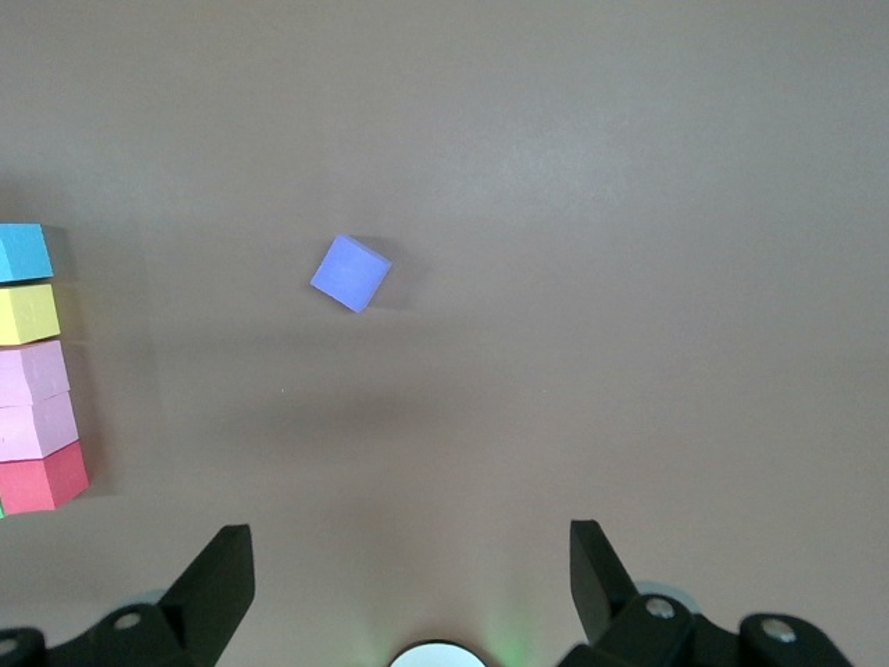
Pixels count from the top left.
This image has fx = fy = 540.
Query: If the photo were read like a map with north at the top, which of the blue block at pixel [350, 274] or the pink block at pixel [38, 430] would be further south?
Result: the pink block
Query: Would a gripper starting at the left edge of the image have more or less risk of hitting the pink block at pixel [38, 430] than one at the right edge?
Result: more
Query: Which side of the blue block at pixel [350, 274] would I tap, right or left as seen in the image, to move it closer to the pink block at pixel [38, 430]?
Result: right
Query: After a left-right flip of the image, is the yellow block at pixel [29, 318] to the right or left of the blue block at pixel [350, 274]?
Result: right
